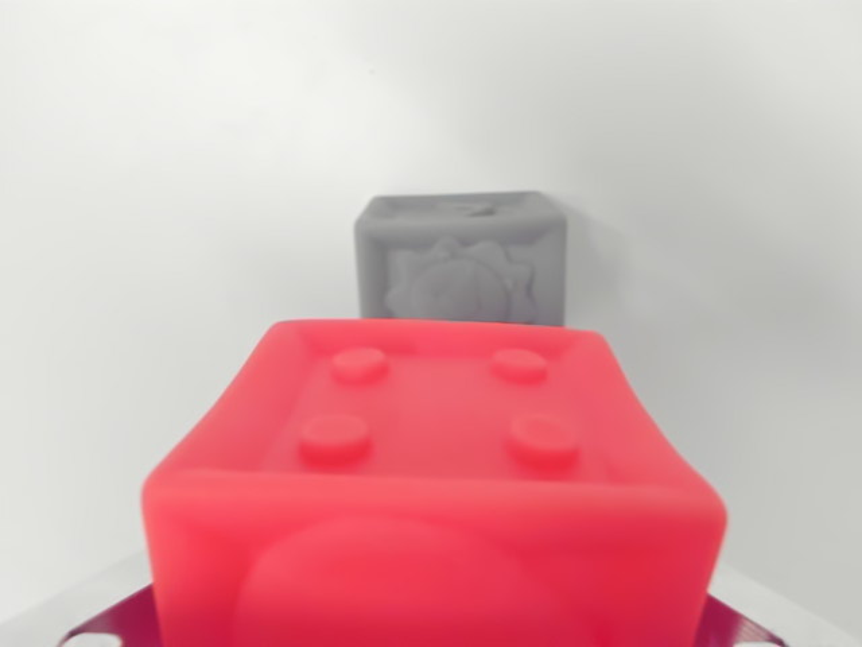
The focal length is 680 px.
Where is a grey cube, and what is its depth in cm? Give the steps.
Position in the image: (468, 256)
Edge pixels: (357, 258), (565, 258)
Apparent size = 565 - 357 = 208 px
True size: about 5.4 cm
Depth = focal length * true size / apparent size = 680 * 5.4 / 208 = 17.7 cm
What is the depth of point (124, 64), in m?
0.211
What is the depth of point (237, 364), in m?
0.239
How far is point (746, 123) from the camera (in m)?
0.215
